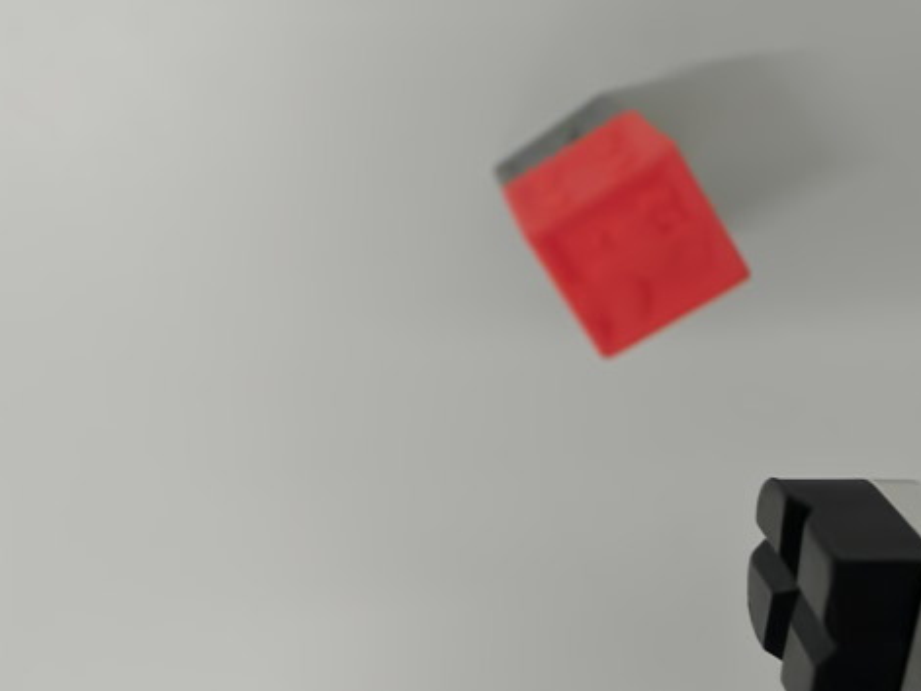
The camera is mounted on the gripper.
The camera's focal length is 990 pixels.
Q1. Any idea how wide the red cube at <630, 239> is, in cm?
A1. It measures about 5.4 cm.

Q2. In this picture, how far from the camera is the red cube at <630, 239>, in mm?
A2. Somewhere near 318 mm.

